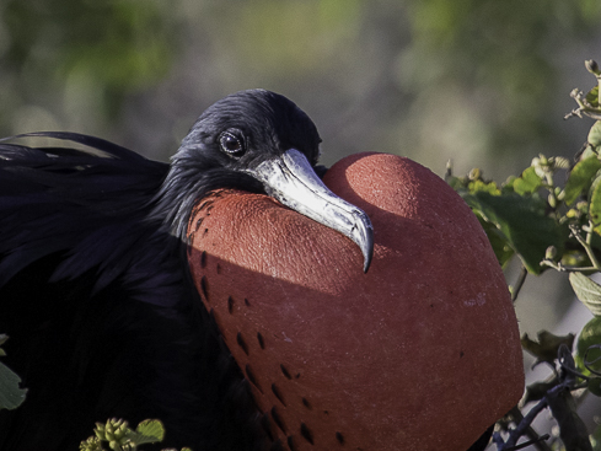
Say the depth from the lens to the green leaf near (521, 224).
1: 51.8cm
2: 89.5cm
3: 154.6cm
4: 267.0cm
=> 2
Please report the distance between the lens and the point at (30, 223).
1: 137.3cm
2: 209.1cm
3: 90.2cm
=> 3
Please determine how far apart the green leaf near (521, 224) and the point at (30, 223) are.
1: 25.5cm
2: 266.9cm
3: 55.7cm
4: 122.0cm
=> 1
